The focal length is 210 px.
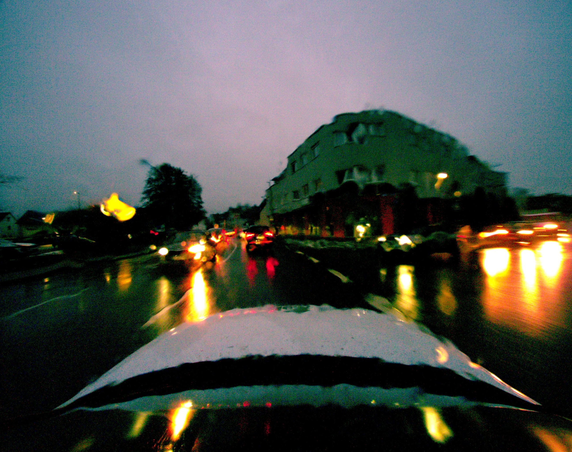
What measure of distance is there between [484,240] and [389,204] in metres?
7.20

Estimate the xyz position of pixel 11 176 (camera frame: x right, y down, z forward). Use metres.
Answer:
(-19.00, -3.28, 14.60)

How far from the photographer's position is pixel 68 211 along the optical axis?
26084mm

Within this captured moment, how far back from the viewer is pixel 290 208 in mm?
29325

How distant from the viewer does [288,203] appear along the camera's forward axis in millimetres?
29855

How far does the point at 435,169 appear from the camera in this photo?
21933 mm

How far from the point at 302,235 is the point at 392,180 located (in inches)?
476

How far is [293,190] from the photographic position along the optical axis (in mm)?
27869

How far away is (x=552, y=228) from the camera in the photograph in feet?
60.4

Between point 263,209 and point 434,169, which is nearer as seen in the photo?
point 434,169

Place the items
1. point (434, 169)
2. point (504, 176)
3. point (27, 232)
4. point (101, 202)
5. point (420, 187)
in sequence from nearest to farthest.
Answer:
point (420, 187)
point (434, 169)
point (101, 202)
point (504, 176)
point (27, 232)

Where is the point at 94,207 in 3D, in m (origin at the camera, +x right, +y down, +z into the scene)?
(-24.90, -2.13, 27.26)

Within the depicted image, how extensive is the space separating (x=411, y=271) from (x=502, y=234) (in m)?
12.5

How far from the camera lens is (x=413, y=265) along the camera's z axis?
8754 millimetres

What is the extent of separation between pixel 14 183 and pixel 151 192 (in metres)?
30.5

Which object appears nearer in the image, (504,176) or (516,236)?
(516,236)

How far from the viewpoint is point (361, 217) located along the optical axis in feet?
59.0

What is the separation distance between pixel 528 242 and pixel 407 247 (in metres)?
12.7

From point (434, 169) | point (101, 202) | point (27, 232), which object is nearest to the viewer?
point (434, 169)

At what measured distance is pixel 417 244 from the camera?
8987mm

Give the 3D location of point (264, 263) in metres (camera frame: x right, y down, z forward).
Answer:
(-1.61, 2.40, 13.35)

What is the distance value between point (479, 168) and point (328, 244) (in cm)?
2851
